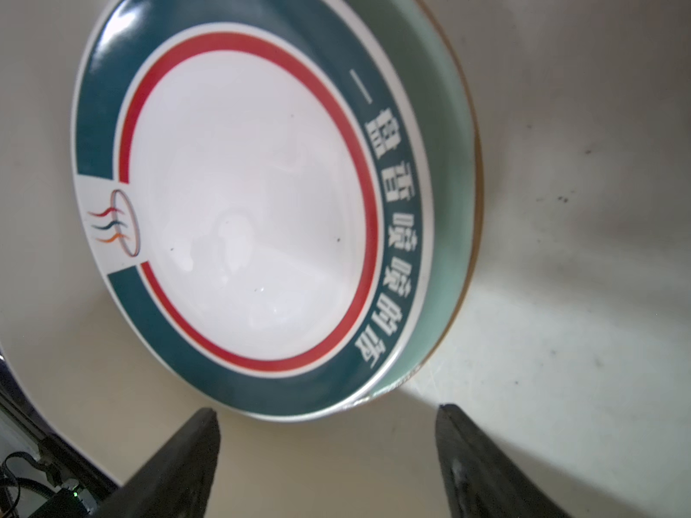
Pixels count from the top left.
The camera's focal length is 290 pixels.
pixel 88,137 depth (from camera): 0.13 metres.
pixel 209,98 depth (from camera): 0.12 metres.
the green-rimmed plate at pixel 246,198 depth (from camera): 0.13 metres.
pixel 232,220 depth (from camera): 0.13 metres.
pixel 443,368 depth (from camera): 0.14 metres.
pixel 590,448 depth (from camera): 0.13 metres.
